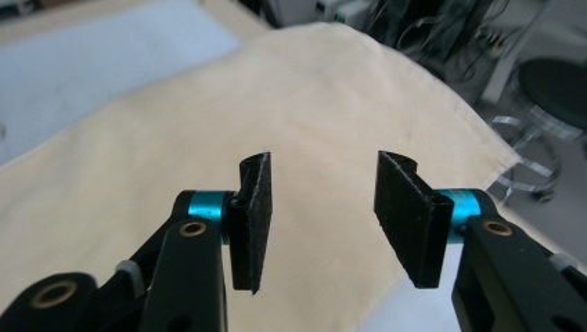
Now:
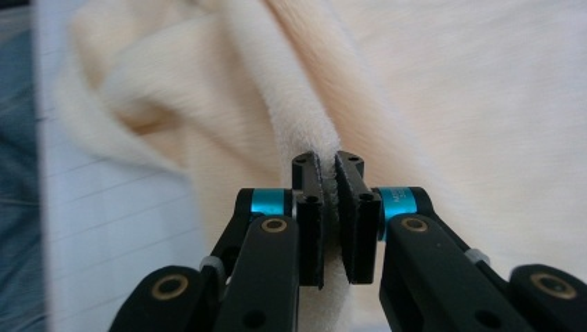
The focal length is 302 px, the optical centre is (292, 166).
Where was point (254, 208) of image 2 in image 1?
on the gripper
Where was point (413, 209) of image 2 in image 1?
on the gripper
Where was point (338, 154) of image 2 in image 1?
moved
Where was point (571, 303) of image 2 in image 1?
on the gripper
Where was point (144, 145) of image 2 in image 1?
out of view
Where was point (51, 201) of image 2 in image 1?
out of view
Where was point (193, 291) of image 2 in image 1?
on the gripper
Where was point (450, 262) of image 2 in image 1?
on the gripper
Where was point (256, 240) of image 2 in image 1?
on the gripper
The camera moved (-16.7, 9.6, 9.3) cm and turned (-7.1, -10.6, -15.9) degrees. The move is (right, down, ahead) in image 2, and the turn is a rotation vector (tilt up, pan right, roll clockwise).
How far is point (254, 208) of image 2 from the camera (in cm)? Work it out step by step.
In image 1: it moves with the camera, so can't triangulate
Estimated depth: about 8.6 cm
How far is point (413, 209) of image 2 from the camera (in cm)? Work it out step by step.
In image 1: it moves with the camera, so can't triangulate
Estimated depth: about 8.2 cm
